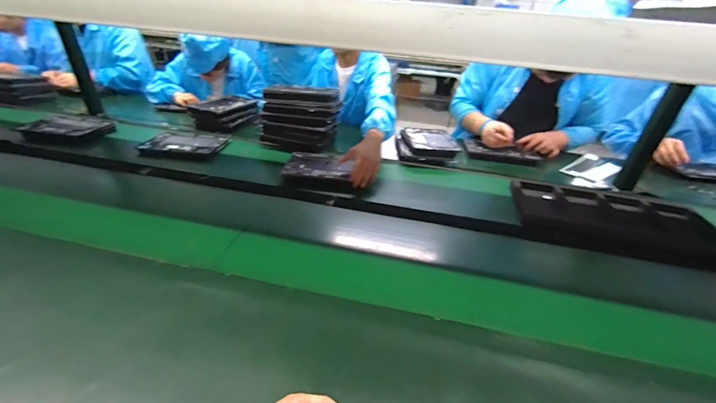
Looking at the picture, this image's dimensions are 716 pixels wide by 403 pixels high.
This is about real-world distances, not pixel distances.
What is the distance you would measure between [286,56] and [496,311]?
4.875ft

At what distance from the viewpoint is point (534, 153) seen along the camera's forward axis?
3.834 ft

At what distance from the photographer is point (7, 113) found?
4.039 feet

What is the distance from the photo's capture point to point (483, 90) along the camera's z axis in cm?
130.3

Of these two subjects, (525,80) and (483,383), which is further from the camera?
(525,80)

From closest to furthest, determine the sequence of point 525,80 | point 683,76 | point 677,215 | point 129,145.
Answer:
point 683,76 < point 677,215 < point 129,145 < point 525,80

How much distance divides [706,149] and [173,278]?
1.90 m

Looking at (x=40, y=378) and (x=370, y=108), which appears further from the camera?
(x=370, y=108)

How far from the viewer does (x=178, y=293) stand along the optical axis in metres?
0.55

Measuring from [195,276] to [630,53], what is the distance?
2.254ft

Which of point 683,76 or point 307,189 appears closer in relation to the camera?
point 683,76

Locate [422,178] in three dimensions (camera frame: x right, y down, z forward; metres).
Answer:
(0.217, -0.077, 1.051)

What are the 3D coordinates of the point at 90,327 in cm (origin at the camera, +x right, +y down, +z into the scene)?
(-43.1, 20.2, 50.3)

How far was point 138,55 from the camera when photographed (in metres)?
1.51

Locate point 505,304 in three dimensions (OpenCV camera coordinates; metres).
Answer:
(0.267, 0.187, 0.564)

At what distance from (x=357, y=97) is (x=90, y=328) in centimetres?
113.2

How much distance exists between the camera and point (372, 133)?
965 mm

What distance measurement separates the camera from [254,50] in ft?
5.30

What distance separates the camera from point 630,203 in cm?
88.6

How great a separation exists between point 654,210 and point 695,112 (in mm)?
711

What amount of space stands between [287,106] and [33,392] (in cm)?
89.2

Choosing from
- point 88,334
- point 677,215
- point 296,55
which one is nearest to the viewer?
point 88,334

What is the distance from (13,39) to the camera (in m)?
1.60
